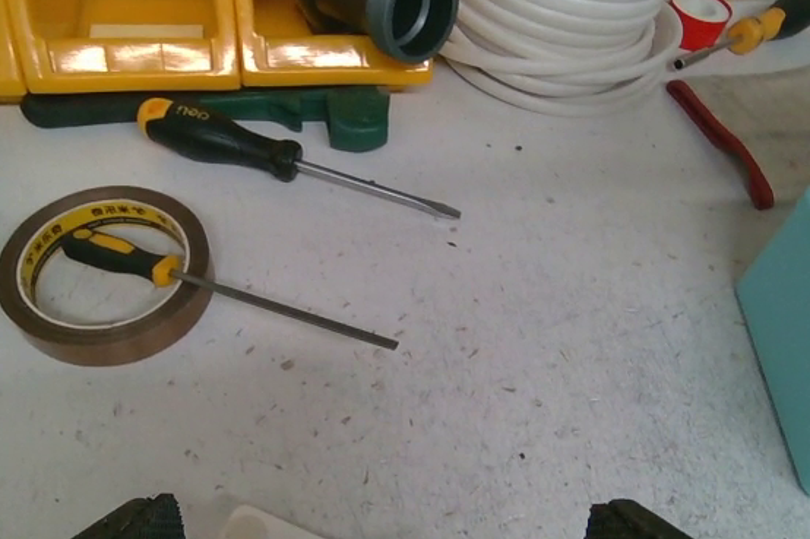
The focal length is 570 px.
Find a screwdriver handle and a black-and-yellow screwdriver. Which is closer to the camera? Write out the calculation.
Screwdriver handle: at (196, 132), depth ≈ 32.1 cm
Black-and-yellow screwdriver: at (95, 249), depth ≈ 28.7 cm
Compare the depths: 28.7 < 32.1
Answer: black-and-yellow screwdriver
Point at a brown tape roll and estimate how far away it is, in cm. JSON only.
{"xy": [129, 341], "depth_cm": 25.7}
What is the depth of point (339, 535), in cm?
24.1
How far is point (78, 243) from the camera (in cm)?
29.0
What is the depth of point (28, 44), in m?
0.31
